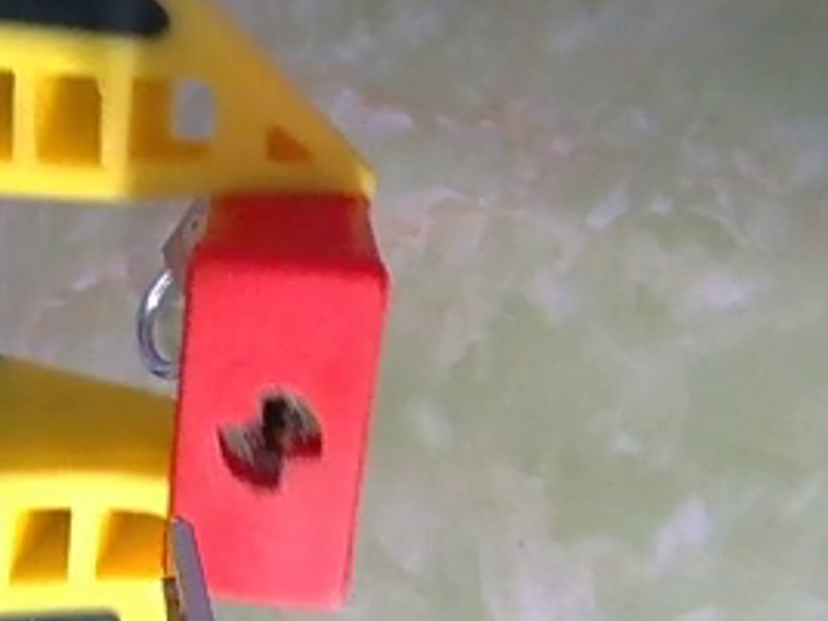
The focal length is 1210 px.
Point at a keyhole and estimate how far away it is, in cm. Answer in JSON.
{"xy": [282, 434], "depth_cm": 12.6}
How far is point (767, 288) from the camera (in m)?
0.28
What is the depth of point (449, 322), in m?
0.35
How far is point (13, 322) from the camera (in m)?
0.50
